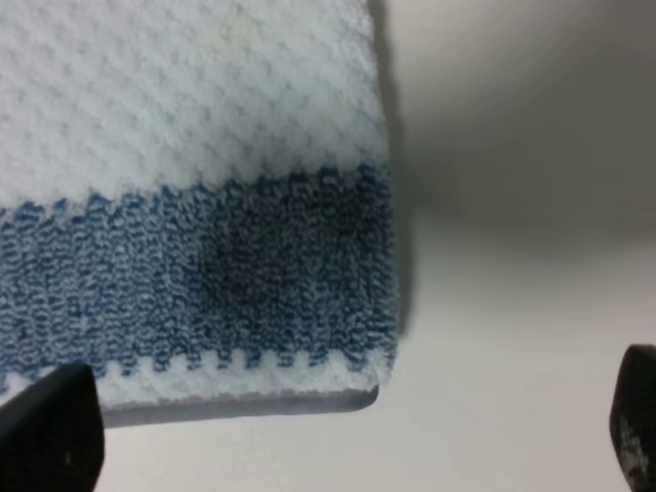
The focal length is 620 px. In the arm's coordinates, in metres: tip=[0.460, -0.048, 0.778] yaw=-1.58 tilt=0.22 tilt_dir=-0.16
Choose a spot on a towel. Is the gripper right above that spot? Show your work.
Towel: pixel (236, 297)
Where the gripper would land: (342, 350)
Error right in the image ~ -0.027 m
Error up in the image ~ 0.012 m
Image right, in the arm's axes = (cos(yaw), sin(yaw)) = (cos(-1.58), sin(-1.58)) = (-0.009, -1.000)
Image up, in the arm's axes = (-sin(yaw), cos(yaw)) = (1.000, -0.009)
Move = error right * image right + error up * image up = -0.027 * (-0.009, -1.000) + 0.012 * (1.000, -0.009) = (0.012, 0.027) m
Goal = tip + move = (0.460, -0.048) + (0.012, 0.027) = (0.472, -0.021) m
Distance to move = sqrt(0.012**2 + 0.027**2) = 0.030 m
Lined up (within 0.02 m)? 0.030 >= 0.02, so no
